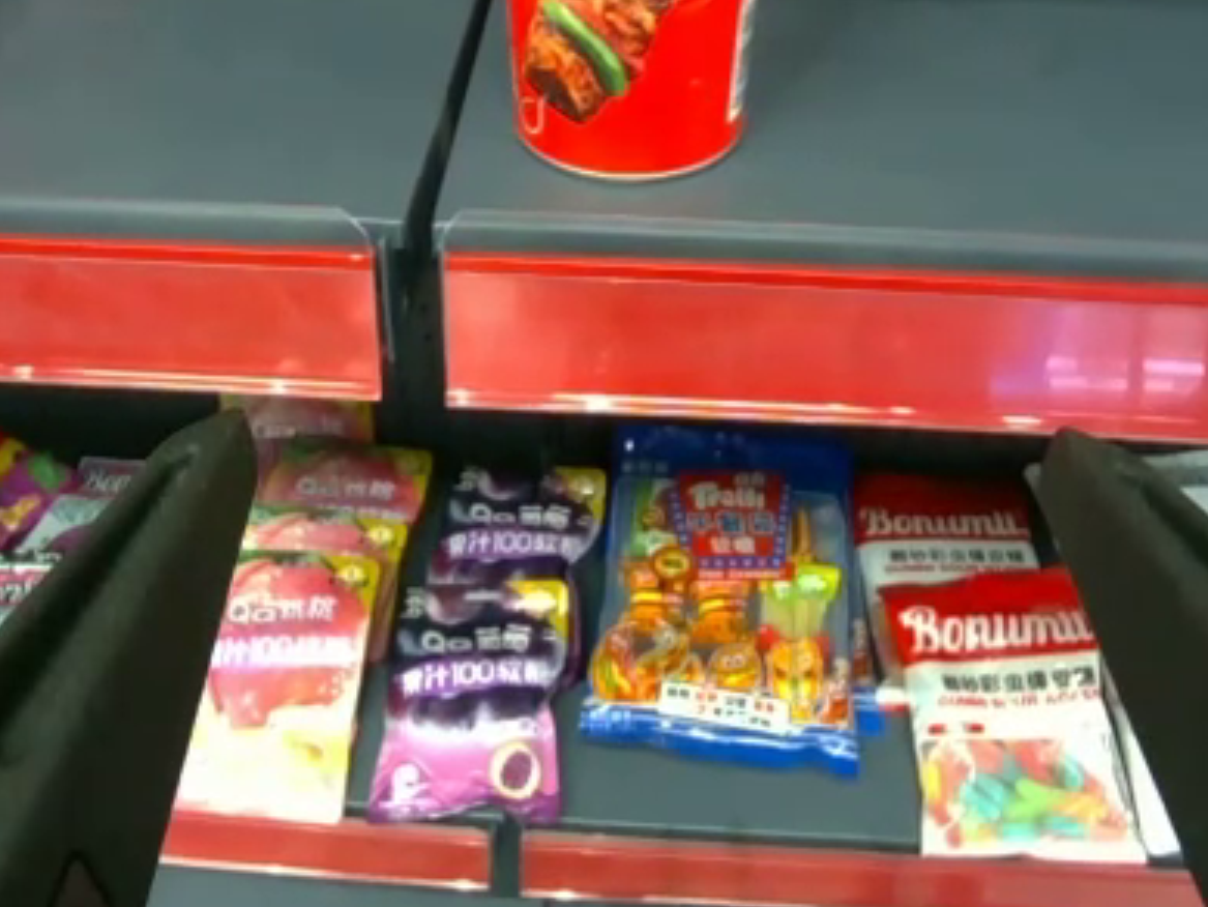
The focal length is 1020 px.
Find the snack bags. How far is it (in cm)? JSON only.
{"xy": [709, 601], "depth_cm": 62.3}
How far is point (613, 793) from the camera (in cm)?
58.2
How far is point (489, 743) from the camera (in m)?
0.587
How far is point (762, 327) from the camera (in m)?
0.254
